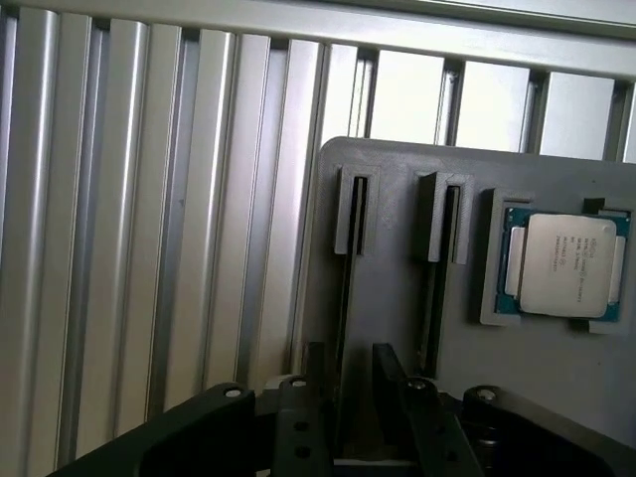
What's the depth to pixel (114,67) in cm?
The scene depth at pixel (114,67) is 17.5 centimetres.

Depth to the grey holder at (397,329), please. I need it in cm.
From the lens, the grey holder at (397,329) is about 17.4 centimetres away.

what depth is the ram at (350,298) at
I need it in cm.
The camera sees the ram at (350,298) at a depth of 16.6 centimetres.

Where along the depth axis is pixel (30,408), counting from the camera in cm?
Pixel (30,408) sits 18.1 centimetres from the camera.

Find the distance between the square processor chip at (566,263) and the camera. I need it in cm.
From the lens, the square processor chip at (566,263) is about 16.0 centimetres away.

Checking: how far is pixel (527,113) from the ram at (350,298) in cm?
The ram at (350,298) lies at a distance from pixel (527,113) of about 12.0 centimetres.

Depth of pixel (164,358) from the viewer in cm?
Measured from the camera, pixel (164,358) is 18.4 centimetres away.

